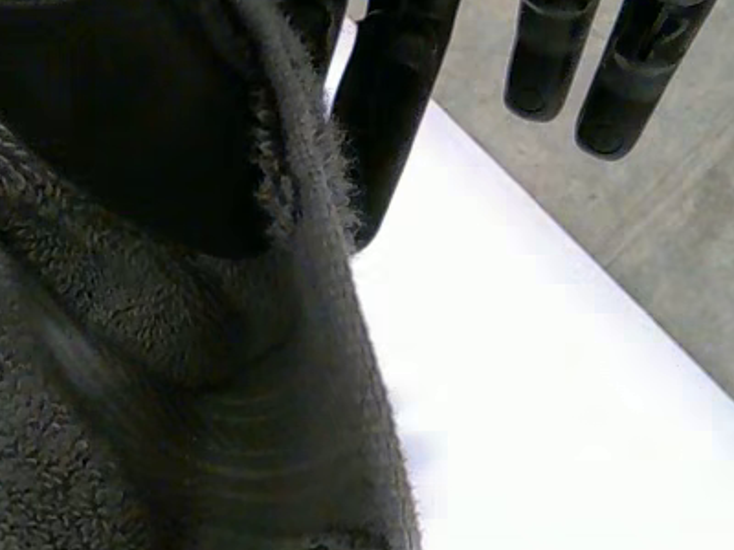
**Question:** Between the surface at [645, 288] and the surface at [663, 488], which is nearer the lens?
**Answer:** The surface at [663, 488].

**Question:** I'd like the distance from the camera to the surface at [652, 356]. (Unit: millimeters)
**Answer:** Around 568 millimeters.

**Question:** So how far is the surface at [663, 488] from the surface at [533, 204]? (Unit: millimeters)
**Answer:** Around 303 millimeters.

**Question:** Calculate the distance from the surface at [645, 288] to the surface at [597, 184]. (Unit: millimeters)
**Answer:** Around 103 millimeters.

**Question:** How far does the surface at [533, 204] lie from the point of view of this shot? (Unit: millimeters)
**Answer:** Around 677 millimeters.

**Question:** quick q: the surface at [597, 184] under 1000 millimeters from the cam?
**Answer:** Yep.

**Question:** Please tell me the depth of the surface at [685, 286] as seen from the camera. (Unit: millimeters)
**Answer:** Around 616 millimeters.

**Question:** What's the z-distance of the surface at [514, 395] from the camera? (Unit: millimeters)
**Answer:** Around 446 millimeters.

